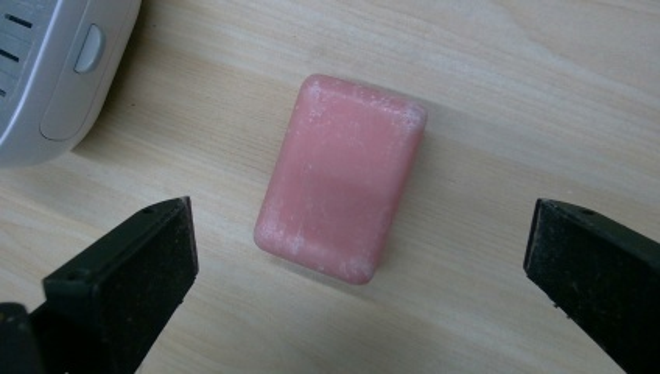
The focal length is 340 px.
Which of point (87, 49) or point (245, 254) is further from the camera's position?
point (245, 254)

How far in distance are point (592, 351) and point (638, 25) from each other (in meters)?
0.139

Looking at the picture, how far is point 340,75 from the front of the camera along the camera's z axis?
161mm

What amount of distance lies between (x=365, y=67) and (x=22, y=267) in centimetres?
21.6

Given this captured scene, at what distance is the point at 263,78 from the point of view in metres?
0.167

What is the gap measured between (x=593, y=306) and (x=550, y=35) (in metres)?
0.125

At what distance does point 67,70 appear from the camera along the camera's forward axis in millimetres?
130

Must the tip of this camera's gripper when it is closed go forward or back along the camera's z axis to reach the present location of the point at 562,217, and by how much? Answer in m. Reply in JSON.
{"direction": "back", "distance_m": 0.033}

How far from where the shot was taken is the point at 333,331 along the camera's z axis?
0.161 m

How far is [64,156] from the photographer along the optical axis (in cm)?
18.4

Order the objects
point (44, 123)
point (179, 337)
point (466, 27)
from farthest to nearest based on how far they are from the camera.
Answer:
point (179, 337) → point (466, 27) → point (44, 123)

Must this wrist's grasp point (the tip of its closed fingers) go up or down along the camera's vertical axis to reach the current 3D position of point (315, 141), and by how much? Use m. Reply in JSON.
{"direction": "up", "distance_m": 0.024}

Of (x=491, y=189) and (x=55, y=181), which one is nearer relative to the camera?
(x=491, y=189)

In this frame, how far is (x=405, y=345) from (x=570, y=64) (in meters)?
0.144

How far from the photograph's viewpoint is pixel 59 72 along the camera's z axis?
0.419 ft

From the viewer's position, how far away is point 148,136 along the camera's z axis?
176 millimetres

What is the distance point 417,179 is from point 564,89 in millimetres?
74

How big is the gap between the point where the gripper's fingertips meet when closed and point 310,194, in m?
0.027

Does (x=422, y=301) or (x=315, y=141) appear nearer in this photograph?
(x=315, y=141)

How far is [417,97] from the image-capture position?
6.13 inches

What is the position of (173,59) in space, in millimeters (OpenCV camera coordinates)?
(-81, -65, 174)

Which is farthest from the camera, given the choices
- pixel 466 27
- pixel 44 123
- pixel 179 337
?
pixel 179 337

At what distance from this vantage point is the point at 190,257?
0.291 ft

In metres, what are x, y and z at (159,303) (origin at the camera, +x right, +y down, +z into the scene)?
(-0.038, 0.026, 0.074)

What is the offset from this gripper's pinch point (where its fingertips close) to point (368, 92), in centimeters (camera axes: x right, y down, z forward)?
(0.6, -4.3, 2.0)

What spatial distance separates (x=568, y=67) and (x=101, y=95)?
0.684ft

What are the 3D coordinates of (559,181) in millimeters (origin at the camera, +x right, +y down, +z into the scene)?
(100, -2, 146)
